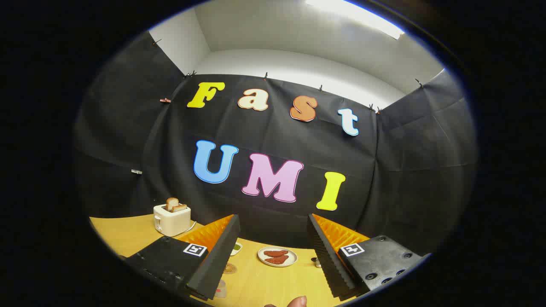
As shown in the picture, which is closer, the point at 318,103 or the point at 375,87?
the point at 318,103

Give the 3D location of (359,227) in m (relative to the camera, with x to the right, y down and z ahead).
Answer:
(0.604, 0.582, 0.779)

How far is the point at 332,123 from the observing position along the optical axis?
0.981 metres

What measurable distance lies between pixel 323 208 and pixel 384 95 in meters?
1.742

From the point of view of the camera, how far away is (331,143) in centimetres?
93.7

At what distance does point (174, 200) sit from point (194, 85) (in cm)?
122.0

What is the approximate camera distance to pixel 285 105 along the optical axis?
3.268 ft

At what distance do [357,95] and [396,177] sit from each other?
3.391 ft

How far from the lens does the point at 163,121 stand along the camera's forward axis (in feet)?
3.011

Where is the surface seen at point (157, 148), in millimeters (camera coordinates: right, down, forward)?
(-1029, -104, 868)

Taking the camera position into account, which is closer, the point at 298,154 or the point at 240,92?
the point at 298,154

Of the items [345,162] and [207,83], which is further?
[207,83]

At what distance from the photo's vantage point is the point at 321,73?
119.8cm

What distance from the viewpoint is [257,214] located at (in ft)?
2.642

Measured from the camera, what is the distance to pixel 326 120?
3.229 feet

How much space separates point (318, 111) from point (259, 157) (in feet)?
2.011

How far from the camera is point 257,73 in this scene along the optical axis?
1.141 m

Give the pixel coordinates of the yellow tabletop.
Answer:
(128, 234)
